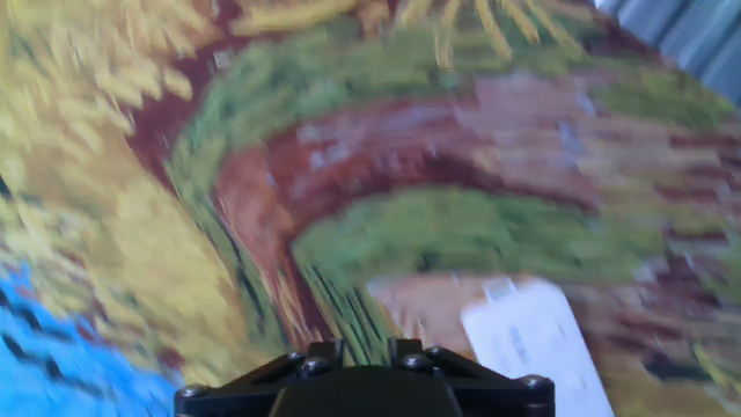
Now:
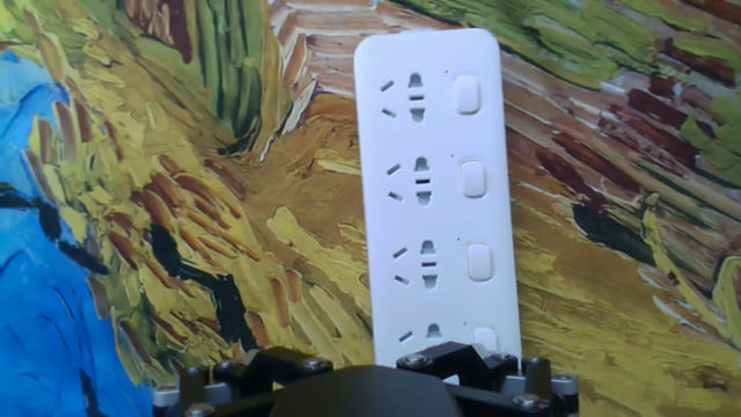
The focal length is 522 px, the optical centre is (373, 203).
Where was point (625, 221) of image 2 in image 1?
[681, 357]
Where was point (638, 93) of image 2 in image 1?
[661, 273]
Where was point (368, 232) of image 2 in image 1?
out of view
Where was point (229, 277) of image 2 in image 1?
out of view
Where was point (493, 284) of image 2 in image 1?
out of view
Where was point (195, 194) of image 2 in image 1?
out of view
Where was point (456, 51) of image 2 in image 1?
[533, 309]
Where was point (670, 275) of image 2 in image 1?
[726, 383]
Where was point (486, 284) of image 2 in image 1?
out of view
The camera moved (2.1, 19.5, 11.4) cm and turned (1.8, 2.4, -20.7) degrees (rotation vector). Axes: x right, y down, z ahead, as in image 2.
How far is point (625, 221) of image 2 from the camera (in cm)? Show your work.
Same point in image 1: (681, 357)
Lens distortion: small
With the camera's turn undone = (681, 357) rotated by (-1.8, -2.4, 20.7) degrees = (581, 466)
Shift in y = 466 - 221 = 245 px
Pixels from centre = 466 - 203 = 263 px
Depth = (focal length × move down - pixels from centre × move ahead) / shift = (522 × 19.5 - 263 × 11.4) / 245 = (10179 - 2998.2) / 245 = 7180.8 / 245 = 29.3 cm
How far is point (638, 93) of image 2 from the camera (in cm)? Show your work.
Same point in image 1: (661, 273)
Lens distortion: small
With the camera's turn undone = (661, 273) rotated by (-1.8, -2.4, 20.7) degrees = (590, 380)
Shift in y = 380 - 93 = 287 px
Pixels from centre = 380 - 203 = 177 px
Depth = (focal length × move down - pixels from centre × move ahead) / shift = (522 × 19.5 - 177 × 11.4) / 287 = (10179 - 2017.8) / 287 = 8161.2 / 287 = 28.4 cm
